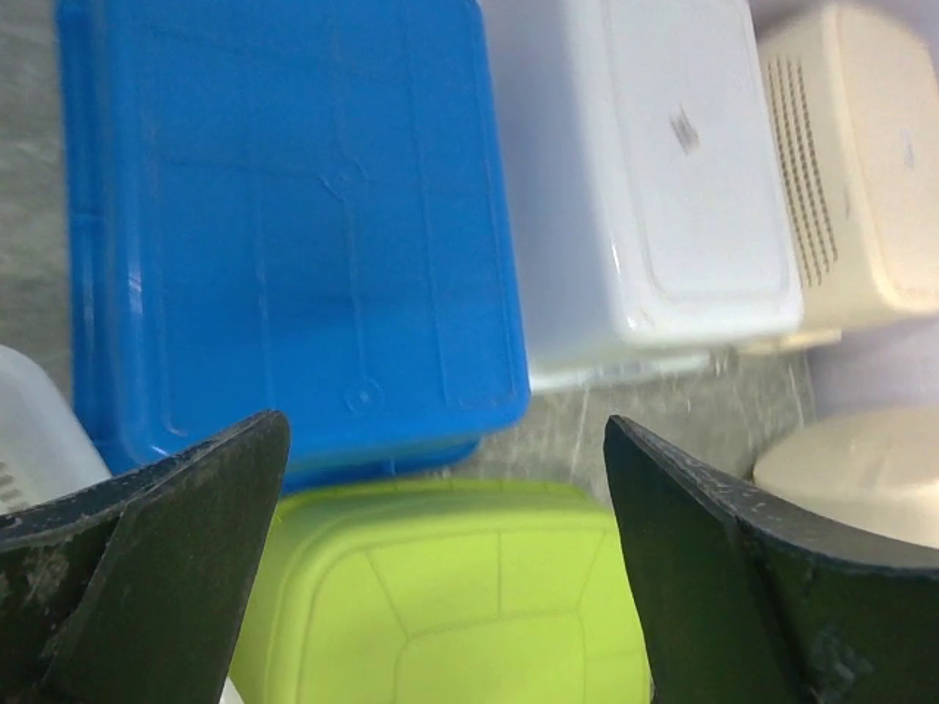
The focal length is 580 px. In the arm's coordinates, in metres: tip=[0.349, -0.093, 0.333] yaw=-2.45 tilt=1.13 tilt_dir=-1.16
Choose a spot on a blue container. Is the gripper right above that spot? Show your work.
Blue container: pixel (291, 245)
Where the gripper would land: (293, 447)
Gap right in the picture: about -0.008 m
Gap up in the picture: about 0.117 m
Picture right, in the arm's axes = (cos(yaw), sin(yaw)) = (cos(-2.45), sin(-2.45)) = (-0.770, -0.638)
Picture up, in the arm's axes = (-sin(yaw), cos(yaw)) = (0.638, -0.770)
Move = gap right * picture right + gap up * picture up = -0.008 * (-0.770, -0.638) + 0.117 * (0.638, -0.770) = (0.081, -0.085) m
Goal = tip + move = (0.349, -0.093) + (0.081, -0.085) = (0.430, -0.178) m
Distance to move = sqrt(0.081^2 + (-0.085)^2) = 0.117 m
Lined up (within 0.02 m)? 0.117 >= 0.02, so no
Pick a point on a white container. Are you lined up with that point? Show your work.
White container: pixel (650, 220)
Where the gripper would land: (293, 447)
Gap right in the picture: about 0.271 m
Gap up in the picture: about 0.186 m
Picture right, in the arm's axes = (cos(yaw), sin(yaw)) = (cos(-2.45), sin(-2.45)) = (-0.770, -0.638)
Picture up, in the arm's axes = (-sin(yaw), cos(yaw)) = (0.638, -0.770)
Move = gap right * picture right + gap up * picture up = 0.271 * (-0.770, -0.638) + 0.186 * (0.638, -0.770) = (-0.090, -0.316) m
Goal = tip + move = (0.349, -0.093) + (-0.090, -0.316) = (0.259, -0.409) m
Distance to move = sqrt((-0.090)^2 + (-0.316)^2) = 0.329 m
Lined up (within 0.02 m)? 0.329 >= 0.02, so no
